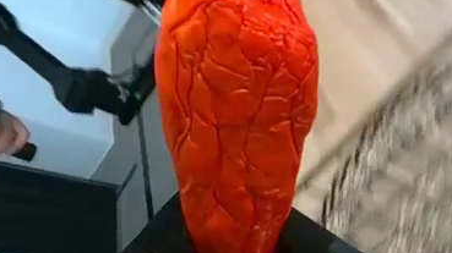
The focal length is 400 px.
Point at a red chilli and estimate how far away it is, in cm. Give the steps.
Pixel: (237, 100)
Edge pixels: (169, 149), (301, 149)
Apparent size = 301 - 169 = 132 px
Real size ~ 2.4 cm
Depth = focal length * real size / apparent size = 400 * 2.4 / 132 = 7.3 cm
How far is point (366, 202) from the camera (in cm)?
34.7
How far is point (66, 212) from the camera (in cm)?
266.1
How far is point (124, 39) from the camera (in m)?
3.618
